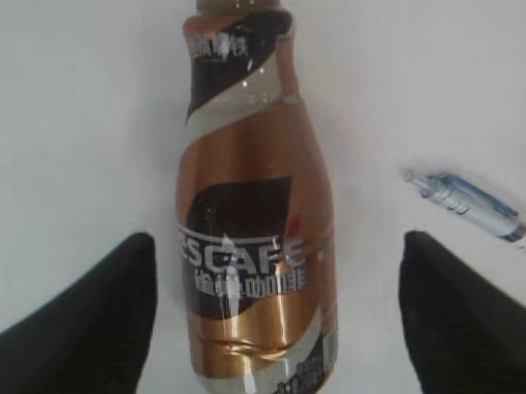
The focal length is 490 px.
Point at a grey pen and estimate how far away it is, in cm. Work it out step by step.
Position in the image: (445, 189)
Edges: (495, 235), (510, 207)
Span in pixels = √((510 - 495)² + (235 - 207)²) = 32 px
True span ≈ 1.5 cm
Depth = focal length · true span / span in pixels = 490 · 1.5 / 32 = 23.0 cm
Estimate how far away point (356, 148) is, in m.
0.214
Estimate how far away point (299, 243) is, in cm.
16.0
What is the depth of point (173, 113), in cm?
19.9
